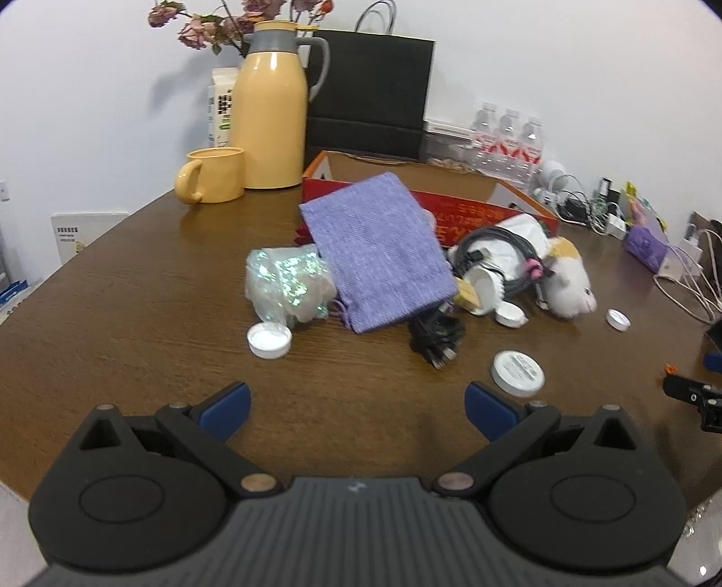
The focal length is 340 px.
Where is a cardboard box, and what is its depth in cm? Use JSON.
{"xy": [465, 202], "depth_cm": 36.6}
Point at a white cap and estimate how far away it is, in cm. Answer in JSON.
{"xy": [269, 339], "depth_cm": 22.2}
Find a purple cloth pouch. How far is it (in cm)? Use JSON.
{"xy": [374, 237], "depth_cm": 28.3}
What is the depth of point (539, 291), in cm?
29.4
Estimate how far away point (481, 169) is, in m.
0.69
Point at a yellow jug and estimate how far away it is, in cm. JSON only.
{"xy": [271, 94], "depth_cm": 46.3}
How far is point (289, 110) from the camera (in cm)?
49.5
